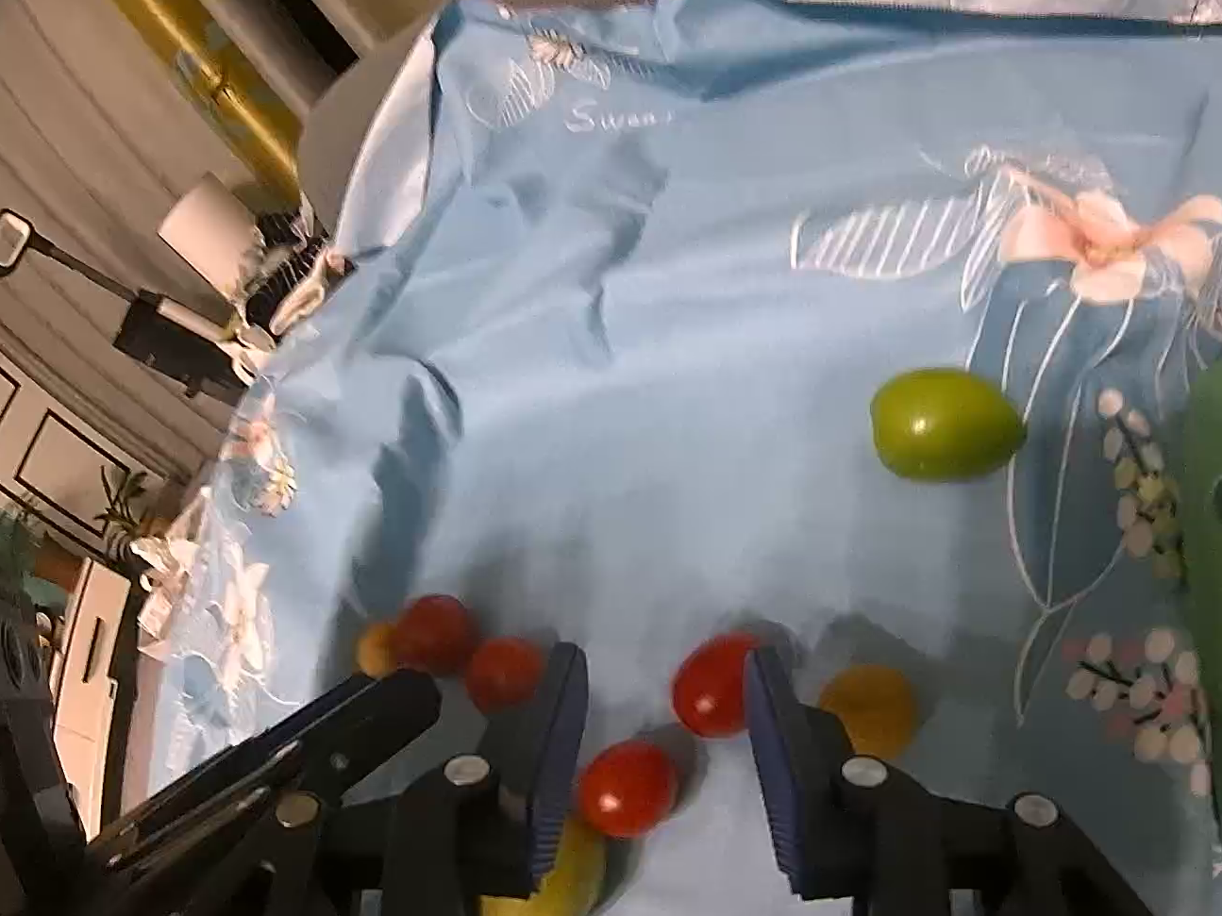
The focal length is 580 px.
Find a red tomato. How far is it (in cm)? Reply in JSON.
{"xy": [714, 685], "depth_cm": 14.4}
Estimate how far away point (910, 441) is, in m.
0.15
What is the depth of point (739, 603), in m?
0.17
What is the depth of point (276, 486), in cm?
35.0
